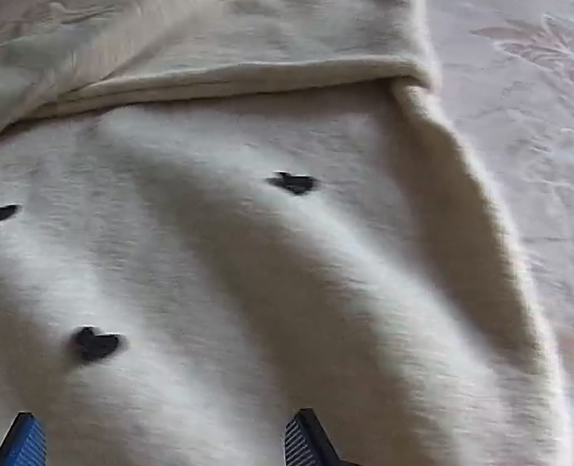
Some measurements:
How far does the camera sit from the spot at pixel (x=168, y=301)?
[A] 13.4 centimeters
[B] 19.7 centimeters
B
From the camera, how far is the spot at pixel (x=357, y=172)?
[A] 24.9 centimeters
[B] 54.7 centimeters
A
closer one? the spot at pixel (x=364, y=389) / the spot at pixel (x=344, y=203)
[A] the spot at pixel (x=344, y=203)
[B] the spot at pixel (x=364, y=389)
B
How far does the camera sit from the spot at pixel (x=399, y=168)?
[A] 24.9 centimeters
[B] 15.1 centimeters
A
